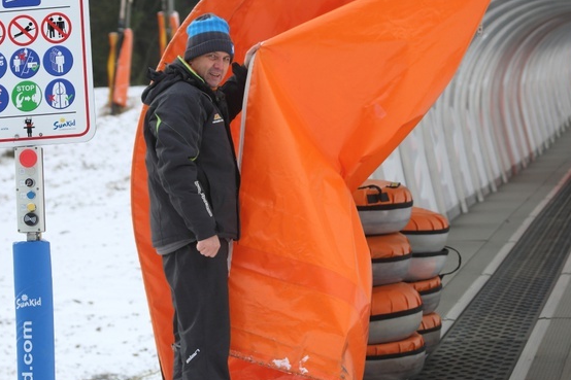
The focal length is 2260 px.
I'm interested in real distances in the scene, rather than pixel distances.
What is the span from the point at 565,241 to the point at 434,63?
12467 millimetres

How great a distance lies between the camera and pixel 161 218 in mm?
10502

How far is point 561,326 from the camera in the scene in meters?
16.0

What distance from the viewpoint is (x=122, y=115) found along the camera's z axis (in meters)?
52.9

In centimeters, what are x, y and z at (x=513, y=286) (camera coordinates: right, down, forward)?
(195, 83, 1931)

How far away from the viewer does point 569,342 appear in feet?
49.3

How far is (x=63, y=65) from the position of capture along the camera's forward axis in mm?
8963

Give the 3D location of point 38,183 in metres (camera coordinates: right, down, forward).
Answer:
(-0.99, -0.02, 9.08)

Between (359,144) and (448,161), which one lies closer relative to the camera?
(359,144)

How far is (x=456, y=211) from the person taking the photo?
2794 cm

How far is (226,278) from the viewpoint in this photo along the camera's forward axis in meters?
10.6

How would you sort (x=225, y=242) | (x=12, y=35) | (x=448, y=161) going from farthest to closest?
1. (x=448, y=161)
2. (x=225, y=242)
3. (x=12, y=35)

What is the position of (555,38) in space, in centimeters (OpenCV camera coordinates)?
(558, -314, 4681)

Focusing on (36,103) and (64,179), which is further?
(64,179)

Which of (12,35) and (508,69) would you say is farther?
(508,69)

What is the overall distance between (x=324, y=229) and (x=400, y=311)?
2.19 m

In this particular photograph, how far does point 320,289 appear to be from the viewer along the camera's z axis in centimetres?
1071

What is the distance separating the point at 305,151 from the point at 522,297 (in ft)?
24.4

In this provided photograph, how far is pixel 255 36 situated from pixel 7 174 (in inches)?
1247

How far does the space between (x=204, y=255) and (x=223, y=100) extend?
1.14 m

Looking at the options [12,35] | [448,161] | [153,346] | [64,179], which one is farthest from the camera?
[64,179]

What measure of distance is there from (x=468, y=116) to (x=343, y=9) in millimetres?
19749

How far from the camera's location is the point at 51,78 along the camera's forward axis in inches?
353
